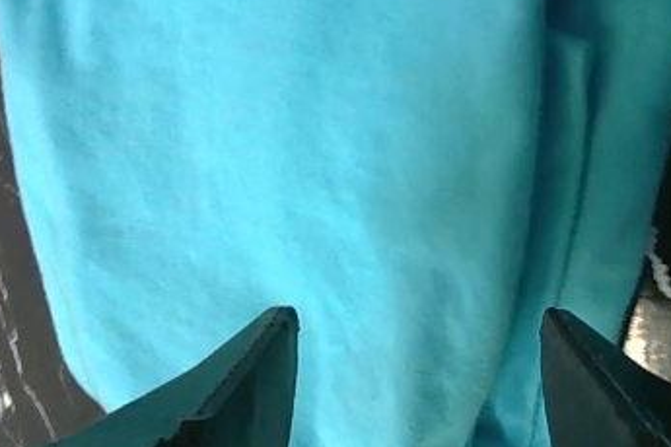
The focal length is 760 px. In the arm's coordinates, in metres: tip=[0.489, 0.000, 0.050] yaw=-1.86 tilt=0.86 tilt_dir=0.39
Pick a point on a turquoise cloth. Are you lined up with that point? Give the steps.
Turquoise cloth: pixel (351, 14)
Spot straight below the gripper: (458, 304)
Gap right in the image ≈ -0.025 m
Gap up in the image ≈ 0.059 m
Image right, in the arm's axes = (cos(yaw), sin(yaw)) = (cos(-1.86), sin(-1.86)) = (-0.285, -0.958)
Image up, in the arm's axes = (-sin(yaw), cos(yaw)) = (0.958, -0.285)
Move = gap right * image right + gap up * image up = -0.025 * (-0.285, -0.958) + 0.059 * (0.958, -0.285) = (0.064, 0.007) m
New position = tip + move = (0.489, 0.000) + (0.064, 0.007) = (0.553, 0.007) m
Length of the move = sqrt(0.064^2 + 0.007^2) = 0.064 m
Lined up (within 0.02 m)? 0.064 >= 0.02, so no
